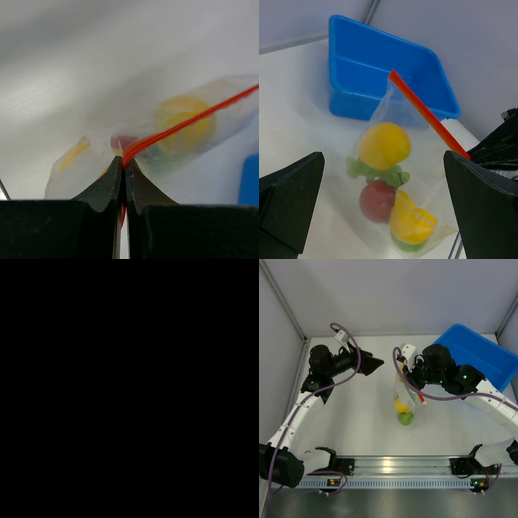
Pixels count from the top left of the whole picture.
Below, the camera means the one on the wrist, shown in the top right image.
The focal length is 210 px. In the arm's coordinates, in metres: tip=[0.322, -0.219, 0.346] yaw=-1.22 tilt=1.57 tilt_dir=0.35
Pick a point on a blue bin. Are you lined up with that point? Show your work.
Blue bin: at (357, 102)
Spot straight below the gripper: (312, 245)
Error right in the image ≈ 0.029 m
Error up in the image ≈ 0.292 m
Image right, in the arm's axes = (cos(yaw), sin(yaw)) = (cos(-1.22), sin(-1.22)) = (0.344, -0.939)
Image up, in the arm's axes = (-sin(yaw), cos(yaw)) = (0.939, 0.344)
Move = error right * image right + error up * image up = 0.029 * (0.344, -0.939) + 0.292 * (0.939, 0.344) = (0.284, 0.073) m
New position = tip + move = (0.322, -0.219) + (0.284, 0.073) = (0.606, -0.146) m
Distance to move = sqrt(0.284^2 + 0.073^2) = 0.293 m
Lined up (within 0.02 m)? 0.293 >= 0.02, so no
